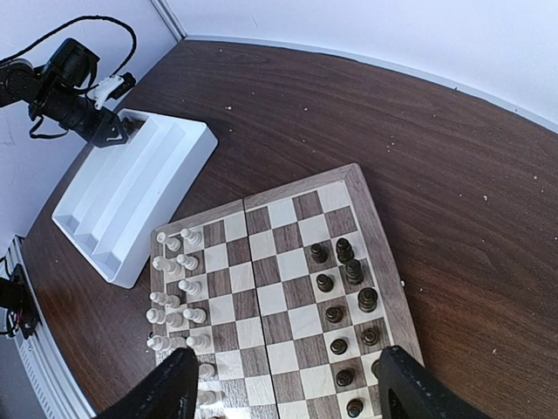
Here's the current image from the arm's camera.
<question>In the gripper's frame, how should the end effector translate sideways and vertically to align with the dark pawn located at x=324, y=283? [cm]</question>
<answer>Move 3.6 centimetres right and 8.5 centimetres down.</answer>
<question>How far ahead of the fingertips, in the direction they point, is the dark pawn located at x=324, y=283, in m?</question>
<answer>Looks like 0.155 metres.</answer>
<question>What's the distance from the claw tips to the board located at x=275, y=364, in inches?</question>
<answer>Around 7.7 inches to the board located at x=275, y=364.</answer>
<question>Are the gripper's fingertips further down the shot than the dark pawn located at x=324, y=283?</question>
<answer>Yes.</answer>
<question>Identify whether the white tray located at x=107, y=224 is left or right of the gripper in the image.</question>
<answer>Going by the photo, left.</answer>
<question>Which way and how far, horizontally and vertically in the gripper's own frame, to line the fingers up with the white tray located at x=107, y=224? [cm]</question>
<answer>It's 27.6 centimetres left and 10.0 centimetres down.</answer>
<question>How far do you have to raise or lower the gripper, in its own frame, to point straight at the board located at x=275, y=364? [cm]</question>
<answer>Go 15.8 centimetres down.</answer>
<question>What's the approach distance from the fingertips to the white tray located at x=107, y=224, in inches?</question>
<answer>I'd say 11.7 inches.</answer>
